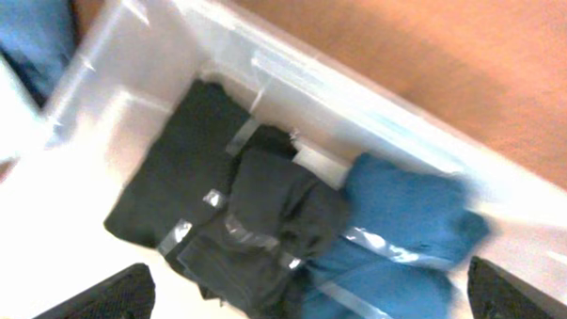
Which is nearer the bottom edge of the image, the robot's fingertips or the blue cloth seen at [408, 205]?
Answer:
The robot's fingertips are nearer the bottom of the image than the blue cloth seen at [408, 205].
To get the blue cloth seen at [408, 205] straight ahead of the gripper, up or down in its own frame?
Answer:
Move down.
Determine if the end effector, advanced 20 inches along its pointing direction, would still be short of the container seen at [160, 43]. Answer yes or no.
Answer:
no
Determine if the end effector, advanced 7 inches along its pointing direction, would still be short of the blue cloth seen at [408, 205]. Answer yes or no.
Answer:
no
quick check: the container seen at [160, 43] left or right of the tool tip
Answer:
For the container seen at [160, 43], it's left.
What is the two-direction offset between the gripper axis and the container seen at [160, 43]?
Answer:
Shift 131 millimetres to the left and 59 millimetres up.
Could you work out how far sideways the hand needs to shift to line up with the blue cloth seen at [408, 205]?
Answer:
That's 91 millimetres to the right.
